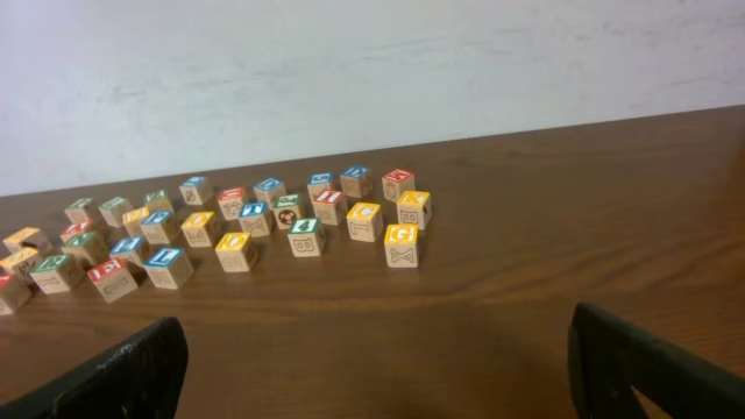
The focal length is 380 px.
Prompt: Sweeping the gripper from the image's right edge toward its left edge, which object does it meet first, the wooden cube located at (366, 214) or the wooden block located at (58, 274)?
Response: The wooden cube.

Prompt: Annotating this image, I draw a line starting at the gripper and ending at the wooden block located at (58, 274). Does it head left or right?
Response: Left.

